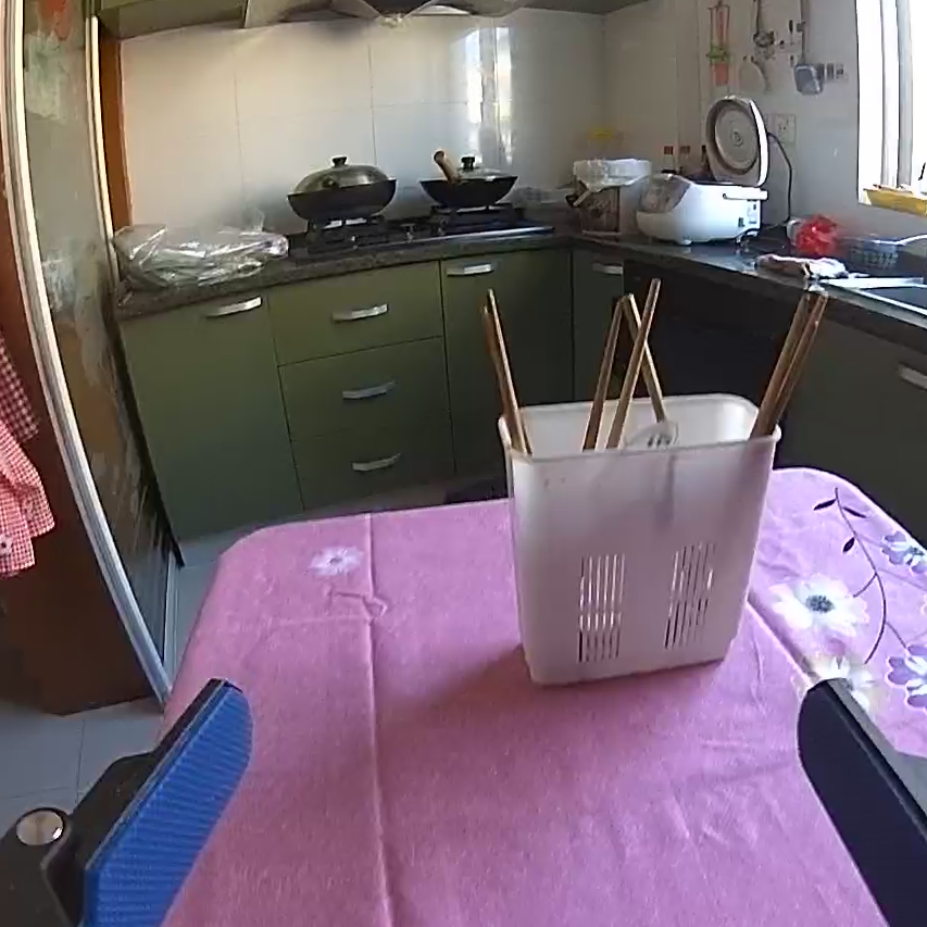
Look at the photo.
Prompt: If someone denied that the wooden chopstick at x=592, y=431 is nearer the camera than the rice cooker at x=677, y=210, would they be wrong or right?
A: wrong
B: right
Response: A

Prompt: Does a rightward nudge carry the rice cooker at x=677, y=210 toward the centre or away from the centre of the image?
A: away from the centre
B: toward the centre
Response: A

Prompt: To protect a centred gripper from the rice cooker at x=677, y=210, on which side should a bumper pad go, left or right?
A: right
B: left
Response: A

